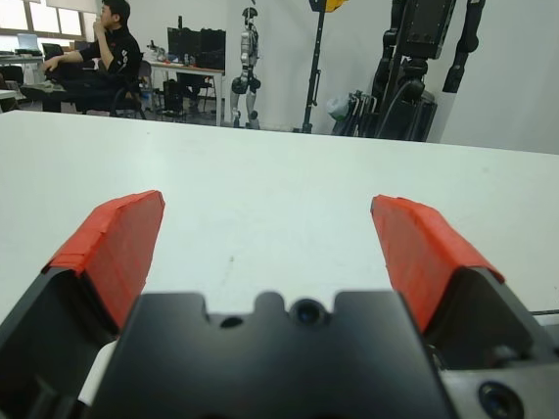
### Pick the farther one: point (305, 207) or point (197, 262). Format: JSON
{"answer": "point (305, 207)"}

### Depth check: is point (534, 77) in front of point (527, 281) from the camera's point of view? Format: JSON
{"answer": false}

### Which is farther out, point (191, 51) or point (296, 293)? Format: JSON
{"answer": "point (191, 51)"}

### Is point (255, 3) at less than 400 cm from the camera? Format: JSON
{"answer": true}

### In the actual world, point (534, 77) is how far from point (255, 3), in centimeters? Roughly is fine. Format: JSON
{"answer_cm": 225}

